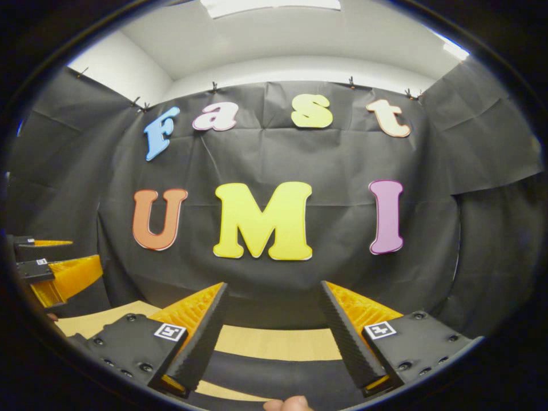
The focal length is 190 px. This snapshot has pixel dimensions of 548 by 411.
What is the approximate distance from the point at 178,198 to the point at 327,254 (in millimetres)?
611

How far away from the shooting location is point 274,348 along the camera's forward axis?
44.4cm

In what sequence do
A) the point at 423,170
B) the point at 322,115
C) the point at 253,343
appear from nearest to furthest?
the point at 253,343
the point at 423,170
the point at 322,115

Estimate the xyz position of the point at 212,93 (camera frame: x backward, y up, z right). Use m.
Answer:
(-0.892, 0.798, -0.383)

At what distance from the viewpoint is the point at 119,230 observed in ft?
1.764

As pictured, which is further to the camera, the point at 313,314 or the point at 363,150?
the point at 363,150

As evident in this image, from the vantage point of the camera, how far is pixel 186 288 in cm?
61.0

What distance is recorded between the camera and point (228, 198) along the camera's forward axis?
0.673 meters

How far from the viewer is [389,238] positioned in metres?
0.592

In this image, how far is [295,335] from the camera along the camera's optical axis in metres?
0.532

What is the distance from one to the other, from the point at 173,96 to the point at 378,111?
4.601ft

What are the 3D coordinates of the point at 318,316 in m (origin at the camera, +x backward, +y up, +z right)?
(-0.559, -0.475, 0.169)

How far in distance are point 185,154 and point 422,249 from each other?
1.150 meters

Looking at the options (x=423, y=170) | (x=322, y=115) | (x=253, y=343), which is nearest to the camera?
(x=253, y=343)

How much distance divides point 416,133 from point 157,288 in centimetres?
162.5

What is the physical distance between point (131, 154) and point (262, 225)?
747mm

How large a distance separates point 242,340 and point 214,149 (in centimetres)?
88.8

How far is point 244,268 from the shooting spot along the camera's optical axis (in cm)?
60.2

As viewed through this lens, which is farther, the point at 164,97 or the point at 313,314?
the point at 164,97

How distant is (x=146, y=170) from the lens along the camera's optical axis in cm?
66.5

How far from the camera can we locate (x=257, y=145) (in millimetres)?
766

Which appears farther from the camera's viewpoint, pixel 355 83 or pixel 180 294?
pixel 355 83

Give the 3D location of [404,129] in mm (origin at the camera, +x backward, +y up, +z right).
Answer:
(-801, 526, 784)
